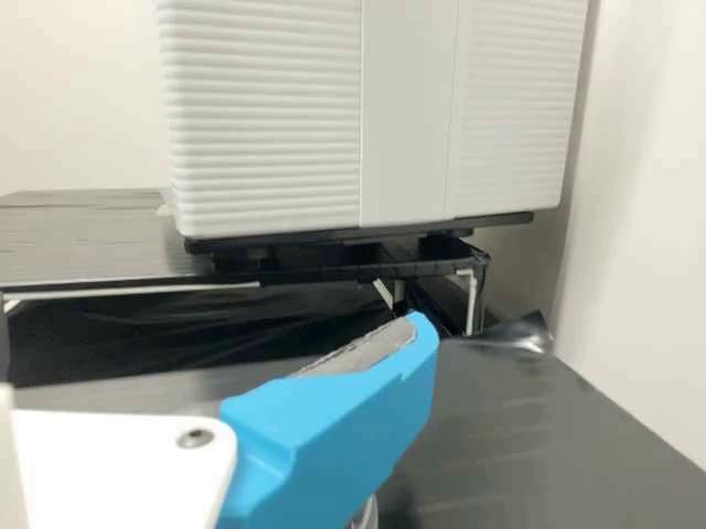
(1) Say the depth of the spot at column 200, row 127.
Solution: 31.9cm
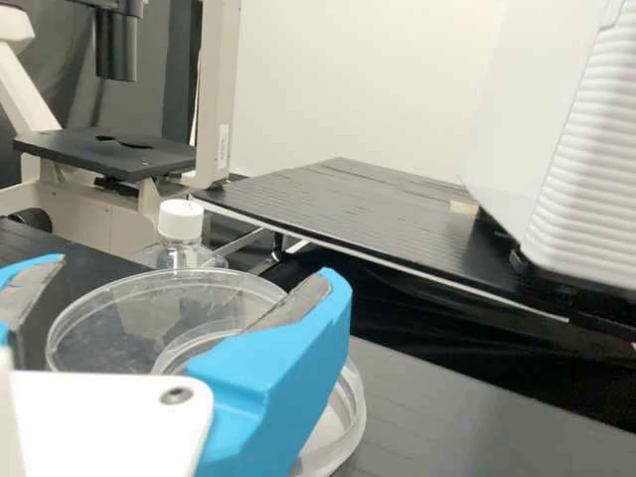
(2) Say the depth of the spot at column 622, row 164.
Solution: 29.7cm
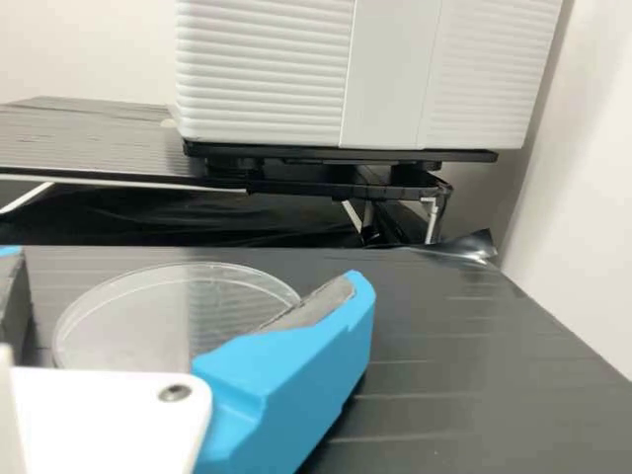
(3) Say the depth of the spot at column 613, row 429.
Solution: 14.8cm
